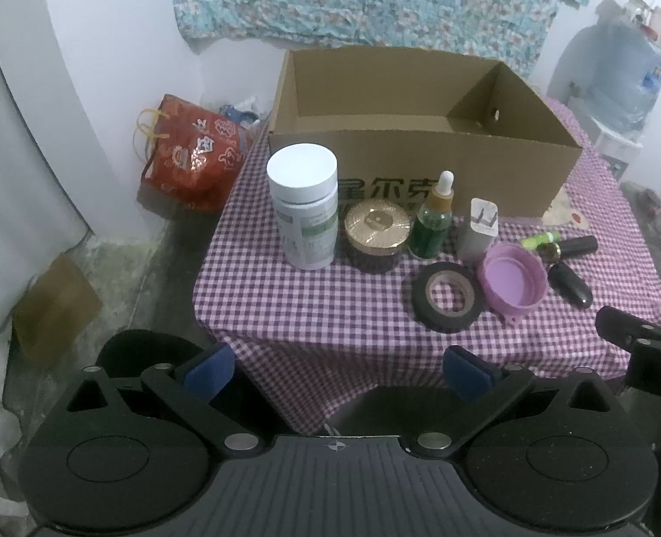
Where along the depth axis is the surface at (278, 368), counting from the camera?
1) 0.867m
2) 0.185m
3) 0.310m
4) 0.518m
3) 0.310m
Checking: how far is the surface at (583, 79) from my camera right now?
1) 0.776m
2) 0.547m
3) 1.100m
1) 0.776m
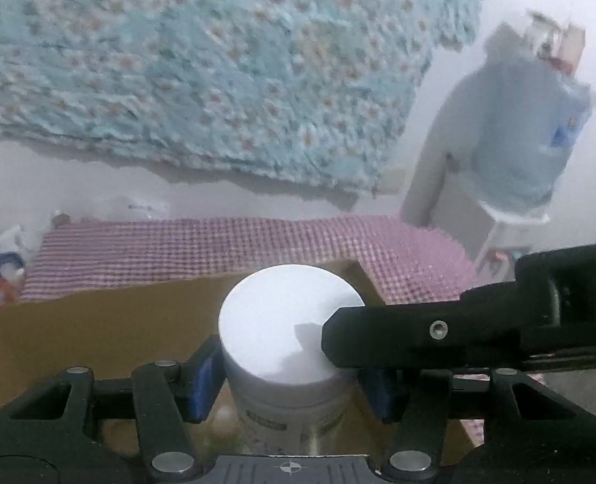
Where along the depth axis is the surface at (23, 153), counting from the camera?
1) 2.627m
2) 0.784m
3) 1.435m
2) 0.784m
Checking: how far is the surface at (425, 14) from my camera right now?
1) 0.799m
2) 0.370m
1) 0.799m
